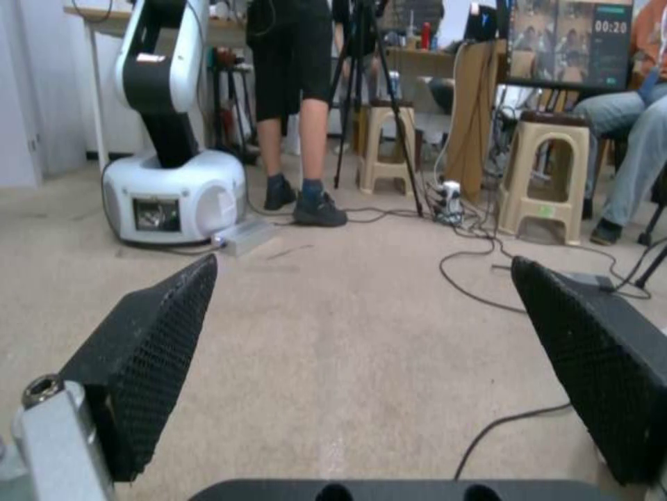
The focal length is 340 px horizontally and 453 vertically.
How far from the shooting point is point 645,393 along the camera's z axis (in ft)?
0.247

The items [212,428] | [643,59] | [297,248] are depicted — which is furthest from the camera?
[643,59]

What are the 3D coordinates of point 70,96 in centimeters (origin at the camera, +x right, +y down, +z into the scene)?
(-121.8, -53.3, 156.0)

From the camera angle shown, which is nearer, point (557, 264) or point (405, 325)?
point (405, 325)

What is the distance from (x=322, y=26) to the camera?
121.4cm

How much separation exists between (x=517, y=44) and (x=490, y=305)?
90.4cm

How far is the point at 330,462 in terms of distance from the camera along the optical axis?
549 millimetres

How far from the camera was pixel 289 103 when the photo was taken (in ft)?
4.564

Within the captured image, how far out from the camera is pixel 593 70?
137.7cm

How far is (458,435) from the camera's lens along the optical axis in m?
0.606

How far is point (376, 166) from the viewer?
1.700 meters

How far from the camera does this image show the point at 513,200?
1442mm

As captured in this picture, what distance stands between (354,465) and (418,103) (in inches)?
72.78

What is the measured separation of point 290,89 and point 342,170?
0.717 m

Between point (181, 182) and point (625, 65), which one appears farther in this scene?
point (625, 65)

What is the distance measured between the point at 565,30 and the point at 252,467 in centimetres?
163.9

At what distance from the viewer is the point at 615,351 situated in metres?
0.081

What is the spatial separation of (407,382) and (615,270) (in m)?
1.041

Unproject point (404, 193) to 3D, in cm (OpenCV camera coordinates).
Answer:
(37.0, -21.9, 176.4)

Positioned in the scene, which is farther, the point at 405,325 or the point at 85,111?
the point at 85,111

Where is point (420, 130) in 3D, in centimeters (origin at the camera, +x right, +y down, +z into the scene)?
(53.9, -55.4, 209.3)

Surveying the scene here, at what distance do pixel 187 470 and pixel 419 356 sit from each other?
48.4 centimetres

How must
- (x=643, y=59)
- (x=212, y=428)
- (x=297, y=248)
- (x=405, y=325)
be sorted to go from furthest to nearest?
(x=643, y=59)
(x=297, y=248)
(x=405, y=325)
(x=212, y=428)
